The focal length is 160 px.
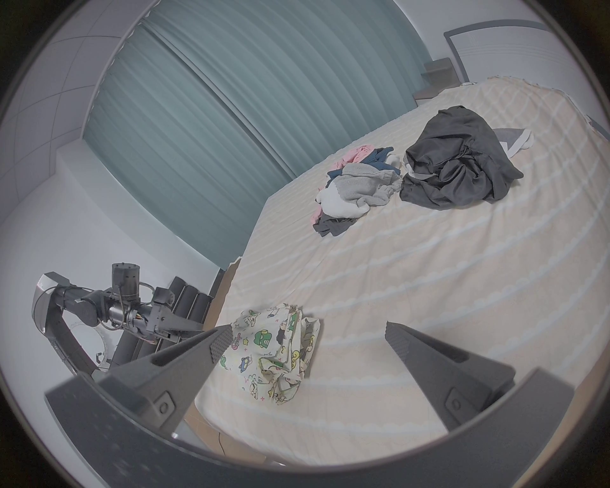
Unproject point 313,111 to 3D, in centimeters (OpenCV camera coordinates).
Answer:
(7.3, -107.2, 110.6)

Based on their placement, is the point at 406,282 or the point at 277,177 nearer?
the point at 406,282

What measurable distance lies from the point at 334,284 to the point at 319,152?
51.65 inches

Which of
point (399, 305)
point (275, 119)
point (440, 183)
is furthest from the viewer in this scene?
point (275, 119)

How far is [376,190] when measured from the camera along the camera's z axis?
457mm

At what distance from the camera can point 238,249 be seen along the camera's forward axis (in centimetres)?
207.5

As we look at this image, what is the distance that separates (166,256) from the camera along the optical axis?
1594mm

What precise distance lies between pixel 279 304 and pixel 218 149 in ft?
4.88

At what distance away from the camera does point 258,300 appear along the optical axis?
537 millimetres

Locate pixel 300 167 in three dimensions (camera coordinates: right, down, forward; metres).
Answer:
(-0.039, -0.696, 1.414)

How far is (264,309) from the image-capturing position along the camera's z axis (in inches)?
18.16

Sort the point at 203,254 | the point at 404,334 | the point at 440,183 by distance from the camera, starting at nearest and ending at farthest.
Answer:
1. the point at 404,334
2. the point at 440,183
3. the point at 203,254

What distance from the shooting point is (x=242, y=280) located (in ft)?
2.35

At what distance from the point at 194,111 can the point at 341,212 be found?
5.152 feet

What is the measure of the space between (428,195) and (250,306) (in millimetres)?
639

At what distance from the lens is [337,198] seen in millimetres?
471

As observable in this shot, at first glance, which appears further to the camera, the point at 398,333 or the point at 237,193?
the point at 237,193

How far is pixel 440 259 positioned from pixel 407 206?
0.619 ft

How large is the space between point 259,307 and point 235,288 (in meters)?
0.26

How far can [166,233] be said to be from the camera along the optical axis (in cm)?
167.0

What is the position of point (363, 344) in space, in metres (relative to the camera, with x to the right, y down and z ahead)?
(0.103, 0.176, 0.252)

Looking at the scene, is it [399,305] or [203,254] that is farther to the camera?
[203,254]

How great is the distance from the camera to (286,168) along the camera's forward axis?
140.0cm
